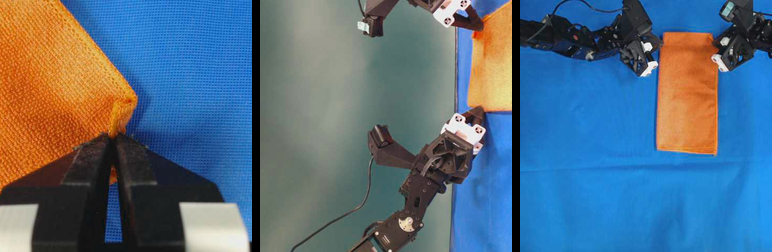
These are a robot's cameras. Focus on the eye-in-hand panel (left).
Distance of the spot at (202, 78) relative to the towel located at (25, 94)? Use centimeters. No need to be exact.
Approximately 9 cm.
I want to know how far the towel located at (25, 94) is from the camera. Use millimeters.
Roughly 174 mm from the viewpoint.
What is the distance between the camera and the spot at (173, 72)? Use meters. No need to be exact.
Roughly 0.18 m.
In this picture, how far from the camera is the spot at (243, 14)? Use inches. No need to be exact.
It's about 7 in away.
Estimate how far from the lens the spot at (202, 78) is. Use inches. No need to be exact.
Somewhere near 7 in.
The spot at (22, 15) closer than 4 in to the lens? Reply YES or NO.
NO
